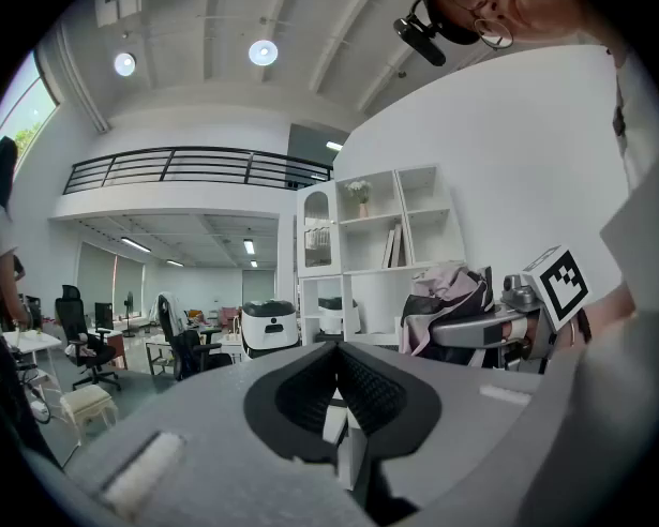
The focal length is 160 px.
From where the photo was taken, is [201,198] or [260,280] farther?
[260,280]

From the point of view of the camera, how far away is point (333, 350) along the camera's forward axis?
3.86 inches

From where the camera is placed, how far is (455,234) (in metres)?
0.77

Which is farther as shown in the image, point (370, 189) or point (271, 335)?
point (271, 335)

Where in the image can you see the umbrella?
(447, 299)

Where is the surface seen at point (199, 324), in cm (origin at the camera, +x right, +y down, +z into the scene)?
(-461.2, 214.2, 466.2)

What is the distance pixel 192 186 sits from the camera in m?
1.86

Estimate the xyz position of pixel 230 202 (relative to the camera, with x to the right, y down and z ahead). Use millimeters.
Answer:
(-1444, -891, 2090)

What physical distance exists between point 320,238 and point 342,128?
3778 mm

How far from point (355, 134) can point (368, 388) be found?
2977mm

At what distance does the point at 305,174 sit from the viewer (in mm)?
2919

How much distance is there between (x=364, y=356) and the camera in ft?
0.28

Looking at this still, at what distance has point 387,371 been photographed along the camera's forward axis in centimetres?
6.7

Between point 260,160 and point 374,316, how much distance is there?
3134mm

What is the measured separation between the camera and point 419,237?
1017 millimetres

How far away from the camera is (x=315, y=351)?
9.2 centimetres

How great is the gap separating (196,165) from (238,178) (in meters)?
0.81
